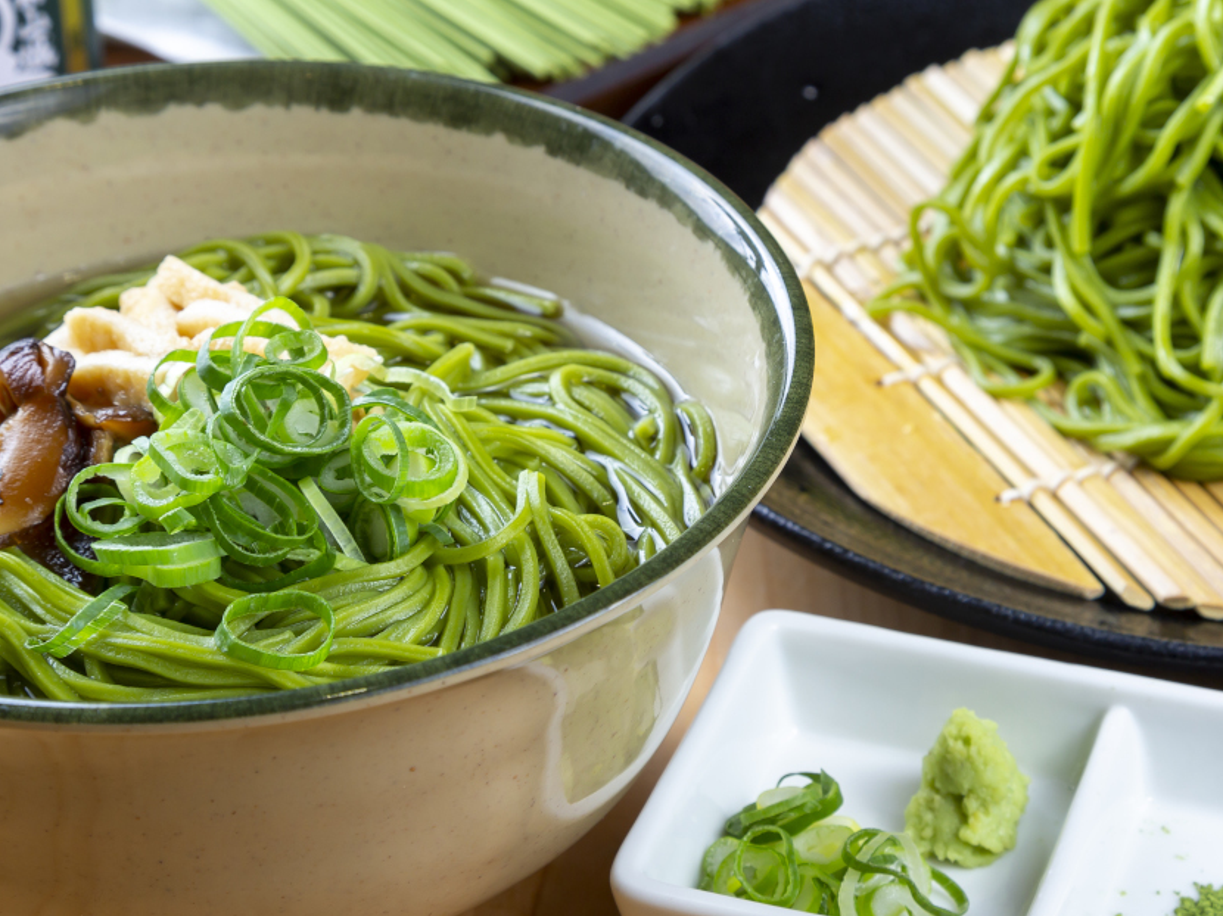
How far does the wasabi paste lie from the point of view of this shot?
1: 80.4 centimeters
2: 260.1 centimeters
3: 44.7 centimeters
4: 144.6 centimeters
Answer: 3
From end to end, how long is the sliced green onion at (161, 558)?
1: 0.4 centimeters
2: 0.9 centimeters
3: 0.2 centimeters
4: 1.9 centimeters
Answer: 4
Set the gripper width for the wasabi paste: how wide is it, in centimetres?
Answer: 1.9 centimeters
